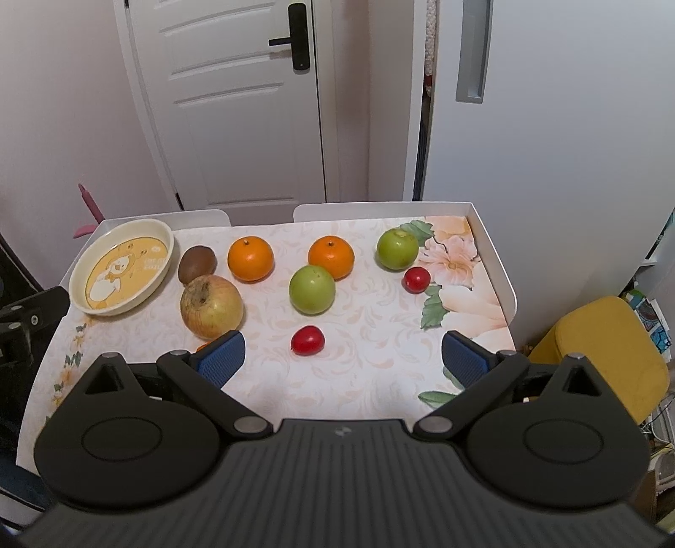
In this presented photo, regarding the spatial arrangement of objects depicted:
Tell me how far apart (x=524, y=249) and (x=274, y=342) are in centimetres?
59.5

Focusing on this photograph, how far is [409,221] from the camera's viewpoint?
47.6 centimetres

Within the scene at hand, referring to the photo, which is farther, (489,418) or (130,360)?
(130,360)

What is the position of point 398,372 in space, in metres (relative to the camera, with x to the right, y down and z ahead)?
(0.060, 0.116, 0.313)

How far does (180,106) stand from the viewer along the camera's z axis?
112.1cm

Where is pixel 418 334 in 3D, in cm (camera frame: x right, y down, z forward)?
(8.8, 8.2, 34.6)

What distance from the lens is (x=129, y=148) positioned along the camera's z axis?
3.579ft

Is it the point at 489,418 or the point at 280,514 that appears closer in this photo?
the point at 280,514

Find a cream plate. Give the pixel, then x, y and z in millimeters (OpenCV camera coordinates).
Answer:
[90,310], at (-346, 66, 330)

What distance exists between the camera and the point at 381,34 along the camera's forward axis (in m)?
0.595

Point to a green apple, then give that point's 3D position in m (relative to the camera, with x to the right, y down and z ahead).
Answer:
(396, 249), at (0.069, -0.016, 0.388)

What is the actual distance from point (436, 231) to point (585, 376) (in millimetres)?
413

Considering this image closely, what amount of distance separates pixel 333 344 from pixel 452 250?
224 mm

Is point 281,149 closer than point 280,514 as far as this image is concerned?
No

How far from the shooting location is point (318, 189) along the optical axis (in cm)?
146.6

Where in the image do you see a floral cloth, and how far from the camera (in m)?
(379, 337), 0.345 m

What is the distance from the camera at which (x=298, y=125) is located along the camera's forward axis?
1228 mm

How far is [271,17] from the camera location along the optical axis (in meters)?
0.888

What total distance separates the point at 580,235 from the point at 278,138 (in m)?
1.179

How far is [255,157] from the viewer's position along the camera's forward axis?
4.364 feet
